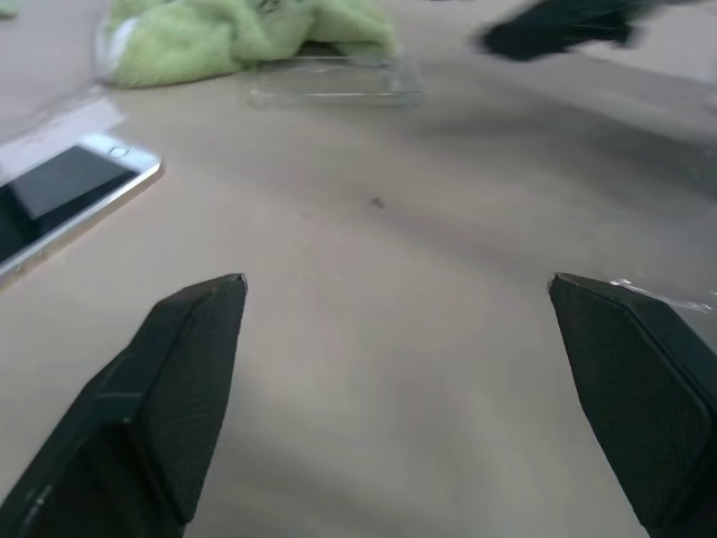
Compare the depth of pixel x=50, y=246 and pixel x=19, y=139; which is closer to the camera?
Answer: pixel x=50, y=246
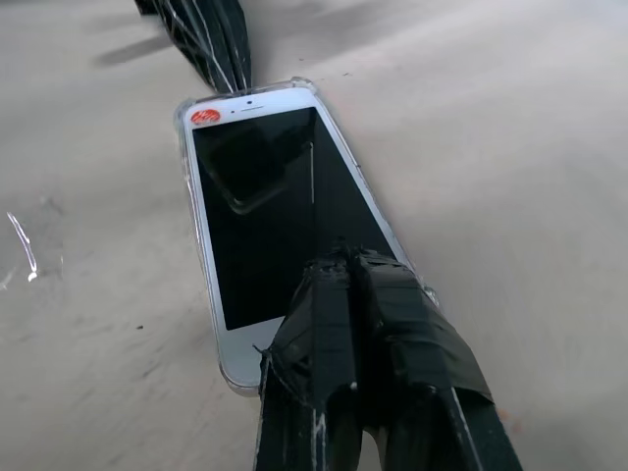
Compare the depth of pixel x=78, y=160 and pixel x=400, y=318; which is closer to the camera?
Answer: pixel x=400, y=318
